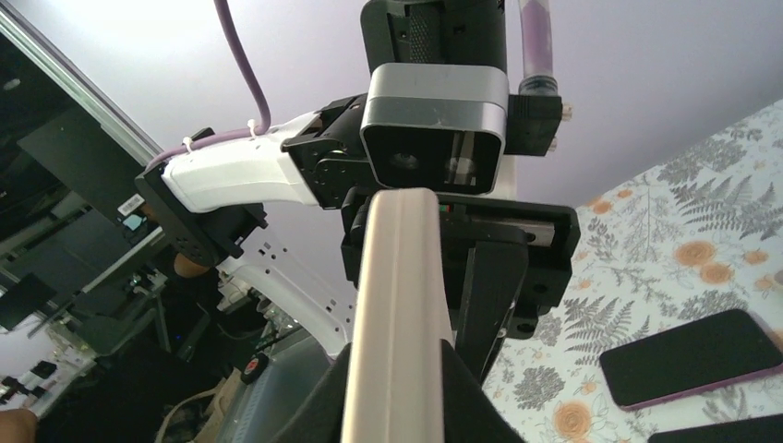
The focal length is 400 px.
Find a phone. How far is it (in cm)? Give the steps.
Position in the image: (716, 351)
Edges: (681, 326), (702, 392)
Apparent size = √((702 − 681)² + (392 − 326)²) = 69 px
Real size ≈ 7.0 cm
Depth = focal length × real size ÷ apparent size = 400 × 7.0 ÷ 69 = 40.6 cm
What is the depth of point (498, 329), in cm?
13.6
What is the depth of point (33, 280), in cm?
283.9
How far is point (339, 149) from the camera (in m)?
0.25
